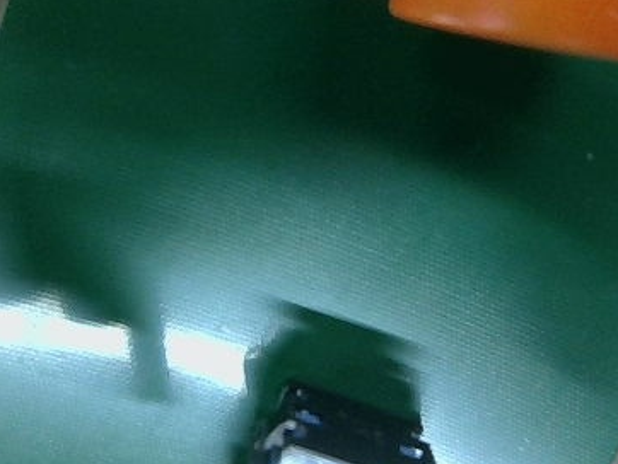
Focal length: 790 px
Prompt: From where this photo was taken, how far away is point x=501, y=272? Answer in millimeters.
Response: 161mm

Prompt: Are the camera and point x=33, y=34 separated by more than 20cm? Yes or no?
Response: no

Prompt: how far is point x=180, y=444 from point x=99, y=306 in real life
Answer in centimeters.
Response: 3.5cm

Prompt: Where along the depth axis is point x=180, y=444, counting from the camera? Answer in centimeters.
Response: 16.9cm

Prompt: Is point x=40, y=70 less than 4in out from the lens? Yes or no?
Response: no

